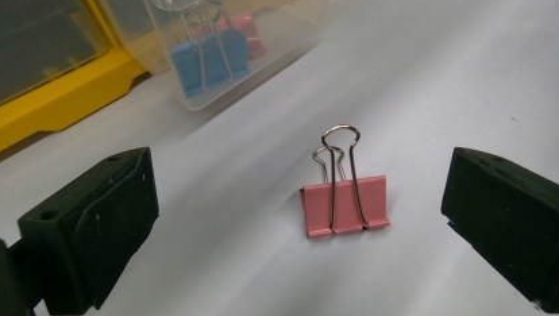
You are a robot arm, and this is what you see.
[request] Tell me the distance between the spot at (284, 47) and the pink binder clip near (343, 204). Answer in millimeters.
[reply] 105 mm
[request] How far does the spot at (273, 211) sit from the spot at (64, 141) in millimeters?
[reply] 140 mm
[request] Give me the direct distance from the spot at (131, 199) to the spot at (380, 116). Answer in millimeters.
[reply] 161 mm
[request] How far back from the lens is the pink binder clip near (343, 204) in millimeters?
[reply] 148 mm
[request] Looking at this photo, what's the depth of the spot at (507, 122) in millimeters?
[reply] 191 mm
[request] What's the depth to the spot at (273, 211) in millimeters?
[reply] 159 mm
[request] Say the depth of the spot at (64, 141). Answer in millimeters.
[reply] 183 mm
